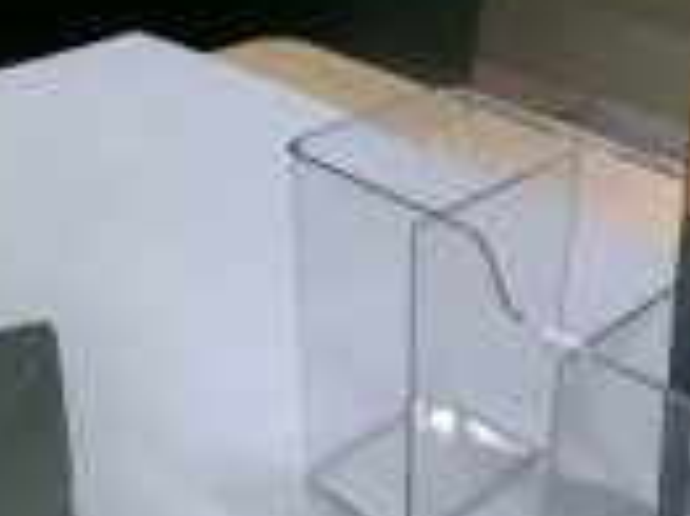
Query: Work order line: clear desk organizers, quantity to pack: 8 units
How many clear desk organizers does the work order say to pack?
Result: The work order says to pack 8 units.
Query: depth of the point at <260, 429>
Answer in centimetres. Just the number.
Result: 33.6
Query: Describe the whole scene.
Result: A transparent, divided container stands on a white surface, with a light wood-coloured edge behind it. Dark shapes intrude at the lower left and right edges, probably parts of the gripper. The background is dark on the left and greyish brown on the right, and the image is rather blurry.
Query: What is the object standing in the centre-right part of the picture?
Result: It is a clear plastic container with open-topped compartments, like a desk organizer.
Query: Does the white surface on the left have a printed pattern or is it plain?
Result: The white surface is plain, with no printed pattern visible.
